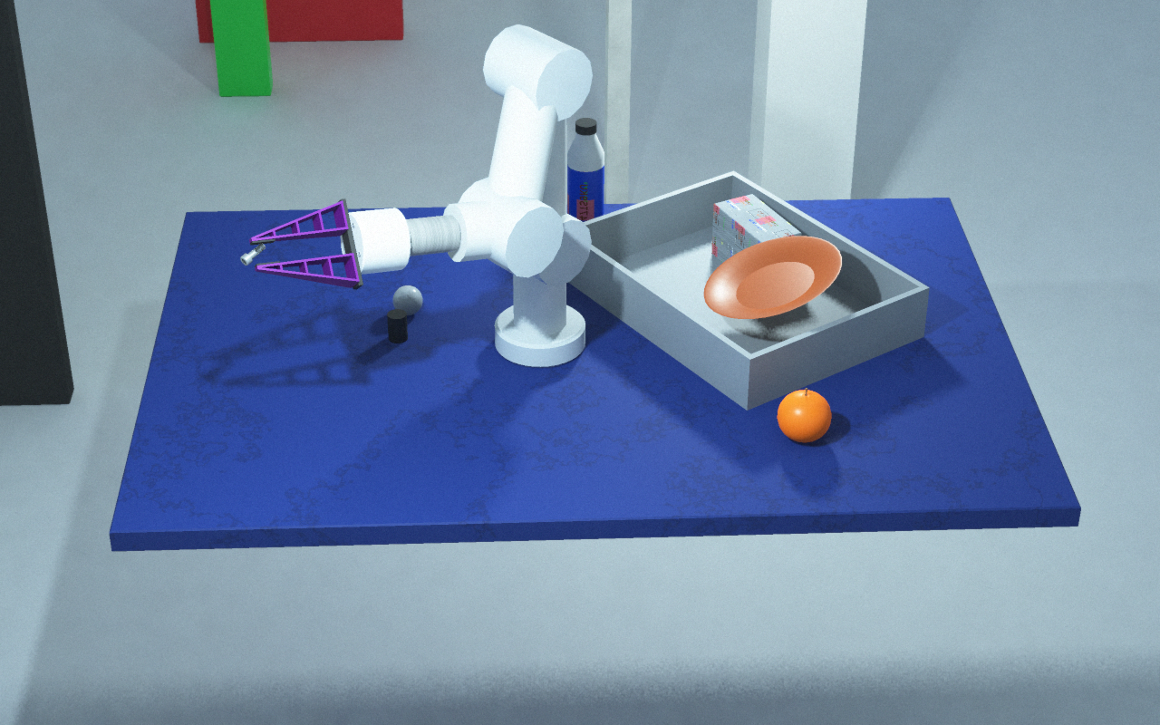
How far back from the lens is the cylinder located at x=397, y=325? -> about 2.64 metres
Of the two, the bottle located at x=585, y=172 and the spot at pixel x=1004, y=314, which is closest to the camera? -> the bottle located at x=585, y=172
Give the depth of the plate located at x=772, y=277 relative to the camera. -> about 2.66 metres
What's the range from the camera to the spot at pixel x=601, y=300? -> about 2.74 metres
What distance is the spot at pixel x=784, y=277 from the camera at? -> about 2.65 metres
